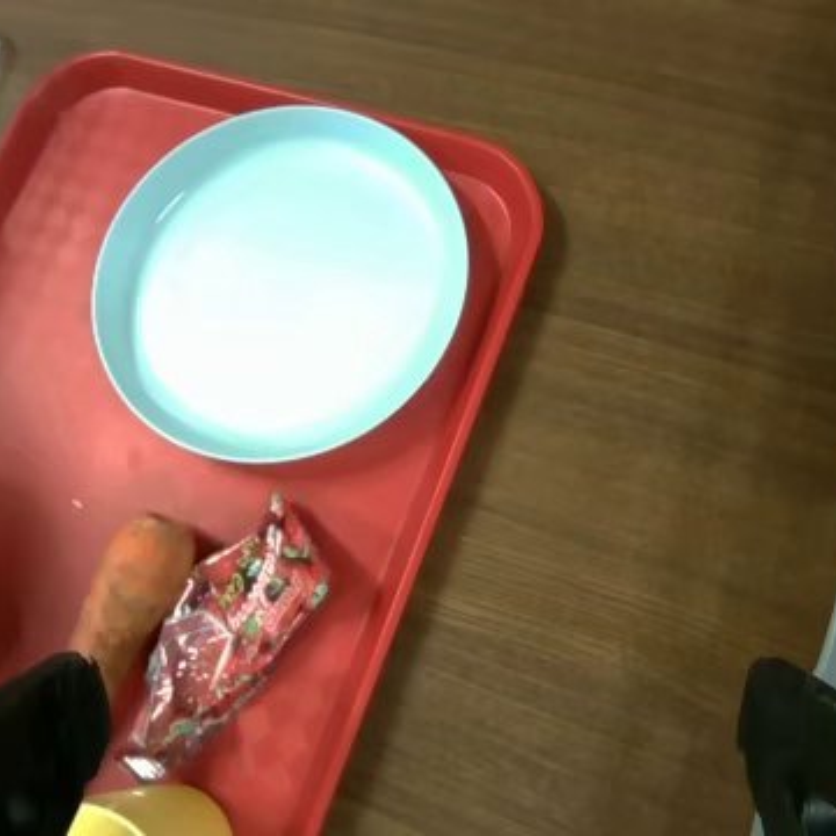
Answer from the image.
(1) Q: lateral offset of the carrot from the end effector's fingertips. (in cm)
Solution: left: 11.3cm
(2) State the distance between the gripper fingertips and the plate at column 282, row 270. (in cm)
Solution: 31.2cm
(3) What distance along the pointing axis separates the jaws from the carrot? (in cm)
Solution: 18.9cm
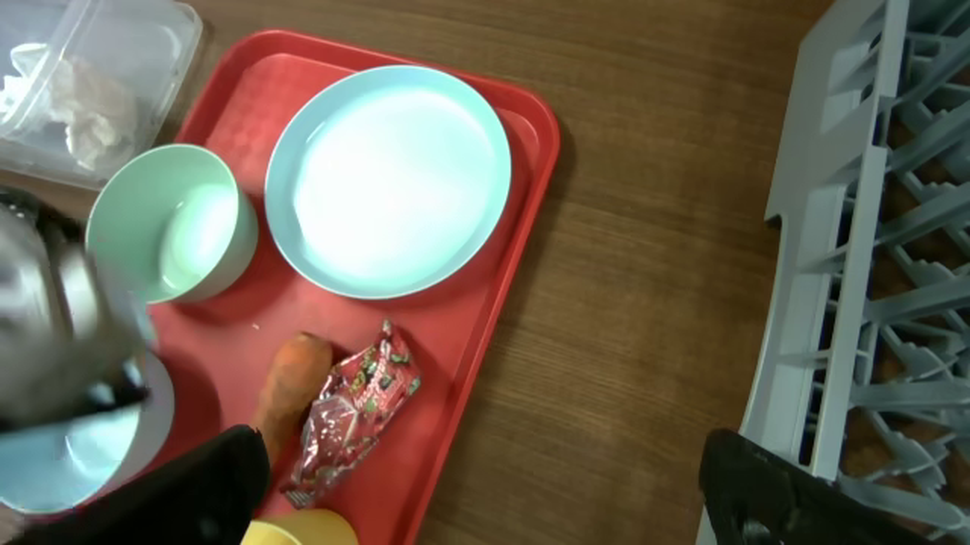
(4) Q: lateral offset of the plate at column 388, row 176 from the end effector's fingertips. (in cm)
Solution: left: 7.2cm
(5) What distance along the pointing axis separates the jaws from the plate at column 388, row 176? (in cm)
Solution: 30.1cm
